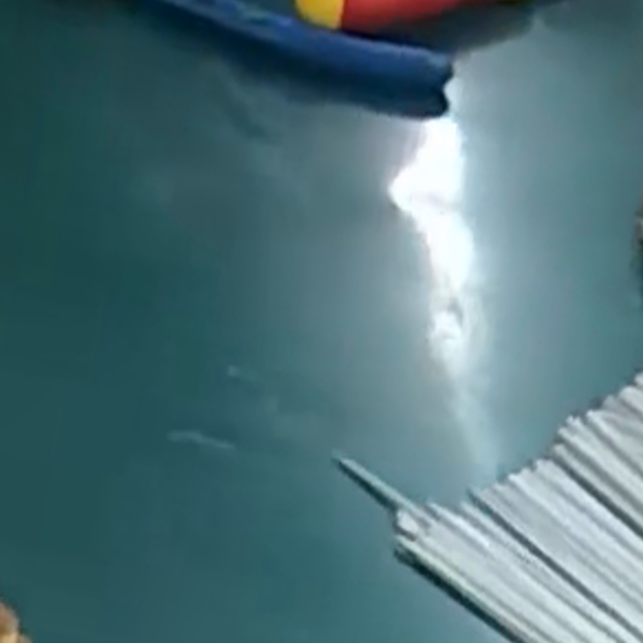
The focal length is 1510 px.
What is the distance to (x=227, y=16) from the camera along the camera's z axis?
459 mm

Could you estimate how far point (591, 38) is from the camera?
0.45 meters

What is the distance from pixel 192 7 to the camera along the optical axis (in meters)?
0.47

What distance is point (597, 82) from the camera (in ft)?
1.45

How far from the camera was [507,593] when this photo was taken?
29.1 cm

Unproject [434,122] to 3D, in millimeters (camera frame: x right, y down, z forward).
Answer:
(32, -55, 431)

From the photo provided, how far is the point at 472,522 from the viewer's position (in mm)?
301

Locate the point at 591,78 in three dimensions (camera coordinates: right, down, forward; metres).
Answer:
(0.078, -0.069, 0.444)

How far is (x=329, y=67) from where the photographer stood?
441 mm

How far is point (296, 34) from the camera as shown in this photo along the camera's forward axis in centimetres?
45.0

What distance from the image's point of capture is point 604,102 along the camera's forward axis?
0.43m

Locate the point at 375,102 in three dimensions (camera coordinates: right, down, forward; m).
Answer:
(0.015, -0.061, 0.435)
